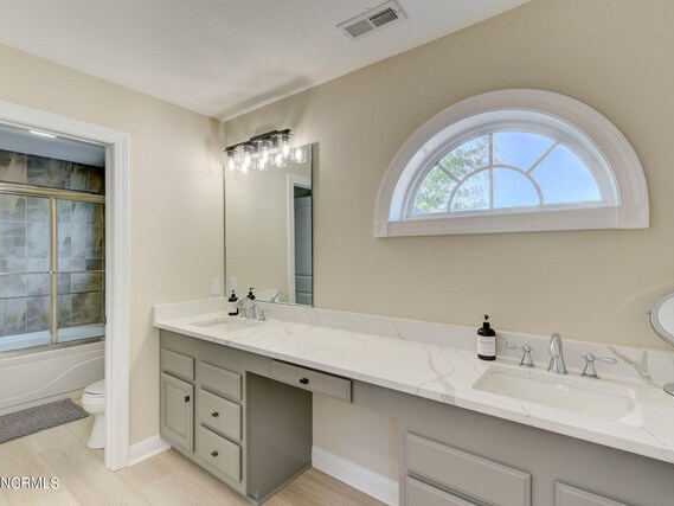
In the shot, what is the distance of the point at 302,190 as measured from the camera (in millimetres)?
2268

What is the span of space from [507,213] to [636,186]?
0.44m

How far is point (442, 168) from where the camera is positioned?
6.05 ft

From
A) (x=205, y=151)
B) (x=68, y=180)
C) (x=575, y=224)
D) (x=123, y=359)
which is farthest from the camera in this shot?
(x=68, y=180)

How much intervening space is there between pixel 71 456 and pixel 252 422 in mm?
1451

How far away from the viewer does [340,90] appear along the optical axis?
2.09 metres

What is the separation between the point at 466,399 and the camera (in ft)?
3.61

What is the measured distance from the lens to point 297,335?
6.40 ft

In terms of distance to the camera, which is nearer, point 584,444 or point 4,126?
point 584,444

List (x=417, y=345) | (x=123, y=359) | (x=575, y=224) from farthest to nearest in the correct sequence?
(x=123, y=359), (x=417, y=345), (x=575, y=224)

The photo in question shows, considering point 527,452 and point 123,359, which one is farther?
point 123,359

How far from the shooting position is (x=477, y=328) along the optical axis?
160cm

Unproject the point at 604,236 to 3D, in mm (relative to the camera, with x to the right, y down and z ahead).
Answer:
(1047, -65, 1343)

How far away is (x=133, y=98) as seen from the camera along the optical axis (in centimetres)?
224

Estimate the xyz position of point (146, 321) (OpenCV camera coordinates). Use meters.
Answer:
(-1.30, 0.47, 2.29)

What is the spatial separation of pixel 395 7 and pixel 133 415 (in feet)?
9.13

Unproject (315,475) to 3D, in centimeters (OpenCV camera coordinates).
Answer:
(-13, 136, 207)

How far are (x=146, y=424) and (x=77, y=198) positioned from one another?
265cm

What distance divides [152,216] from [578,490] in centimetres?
255

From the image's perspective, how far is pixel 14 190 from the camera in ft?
10.4

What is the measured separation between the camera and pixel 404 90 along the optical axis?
1.85 meters

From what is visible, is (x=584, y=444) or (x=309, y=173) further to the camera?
(x=309, y=173)

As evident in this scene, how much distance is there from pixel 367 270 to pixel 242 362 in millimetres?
856
